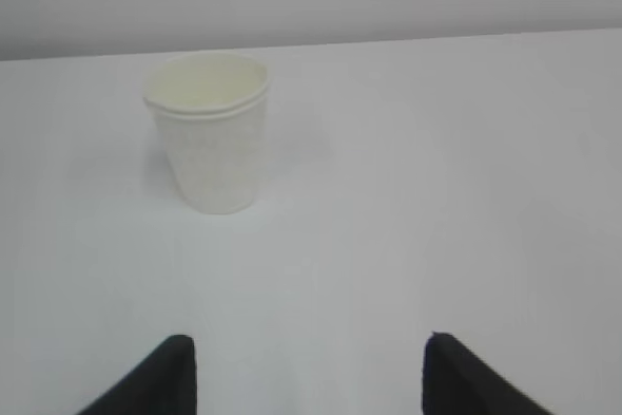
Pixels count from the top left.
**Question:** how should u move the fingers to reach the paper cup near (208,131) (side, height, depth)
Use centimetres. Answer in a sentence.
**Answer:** To land the fingertips on the paper cup near (208,131), translate the gripper 5.6 cm left, 2.7 cm up and 19.2 cm forward.

